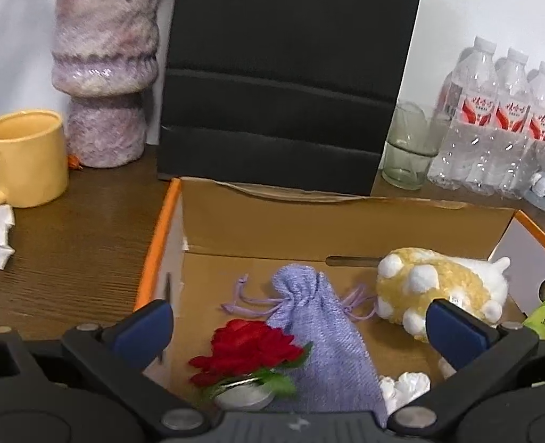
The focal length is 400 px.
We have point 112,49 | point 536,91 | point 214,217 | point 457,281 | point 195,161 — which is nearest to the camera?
point 457,281

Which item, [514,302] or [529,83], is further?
[529,83]

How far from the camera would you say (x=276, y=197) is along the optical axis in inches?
12.52

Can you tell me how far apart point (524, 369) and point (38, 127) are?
1.571ft

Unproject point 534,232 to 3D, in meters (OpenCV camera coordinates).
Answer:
(0.249, 0.013, 0.322)

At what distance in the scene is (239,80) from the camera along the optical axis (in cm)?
40.2

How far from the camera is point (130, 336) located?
110 millimetres

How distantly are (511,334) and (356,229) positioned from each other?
260mm

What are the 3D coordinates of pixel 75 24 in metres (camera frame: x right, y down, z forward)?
(-0.213, -0.204, 0.347)

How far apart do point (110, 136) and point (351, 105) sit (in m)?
0.280

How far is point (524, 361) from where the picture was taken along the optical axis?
75mm

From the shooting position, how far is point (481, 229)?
358 millimetres

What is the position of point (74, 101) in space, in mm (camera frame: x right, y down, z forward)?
(-236, -138, 415)

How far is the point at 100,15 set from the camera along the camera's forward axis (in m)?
0.345

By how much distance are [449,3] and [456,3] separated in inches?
0.43

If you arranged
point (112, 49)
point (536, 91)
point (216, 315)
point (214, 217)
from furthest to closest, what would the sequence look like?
point (536, 91) > point (112, 49) > point (214, 217) > point (216, 315)

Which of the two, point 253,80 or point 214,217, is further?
point 253,80

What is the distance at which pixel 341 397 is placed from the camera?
19.9 cm

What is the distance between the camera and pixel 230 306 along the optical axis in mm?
294

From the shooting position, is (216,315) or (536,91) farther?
(536,91)

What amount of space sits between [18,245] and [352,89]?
37.2 centimetres

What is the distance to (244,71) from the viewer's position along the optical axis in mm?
398

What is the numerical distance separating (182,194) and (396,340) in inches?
7.95
